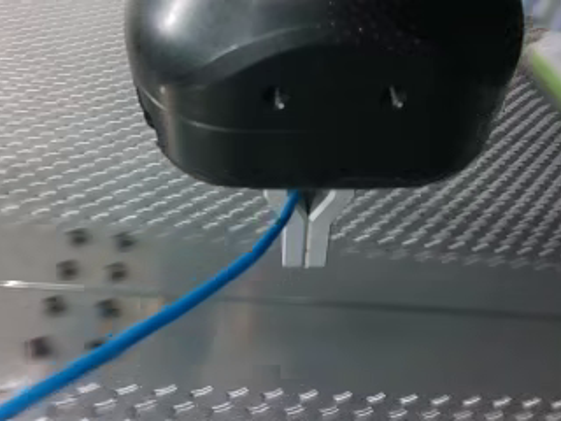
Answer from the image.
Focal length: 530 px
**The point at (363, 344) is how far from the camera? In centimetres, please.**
33.4 cm

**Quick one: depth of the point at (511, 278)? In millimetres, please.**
412 mm

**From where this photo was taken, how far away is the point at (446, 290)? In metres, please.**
0.388 m

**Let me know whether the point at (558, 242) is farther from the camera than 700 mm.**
nope

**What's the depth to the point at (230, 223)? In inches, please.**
15.8 in

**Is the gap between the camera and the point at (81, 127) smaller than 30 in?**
yep

